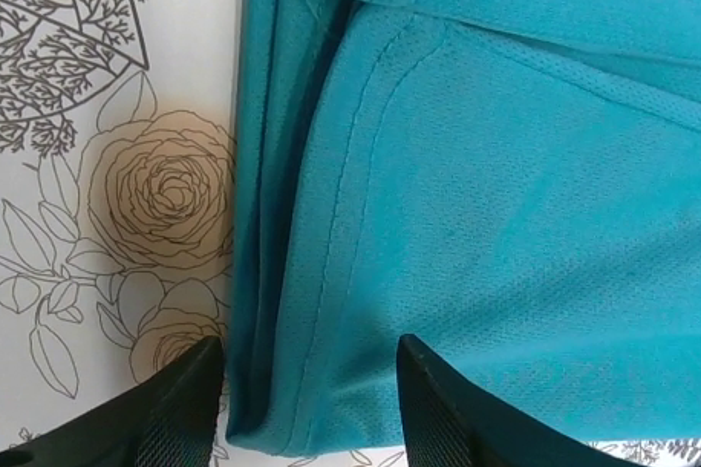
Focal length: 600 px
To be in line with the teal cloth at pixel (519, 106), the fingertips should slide 5 cm right.
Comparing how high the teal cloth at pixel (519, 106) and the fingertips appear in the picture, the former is higher.
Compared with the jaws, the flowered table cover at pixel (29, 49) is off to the left.
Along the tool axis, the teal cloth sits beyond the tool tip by 4 cm.
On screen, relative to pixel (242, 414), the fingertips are higher.
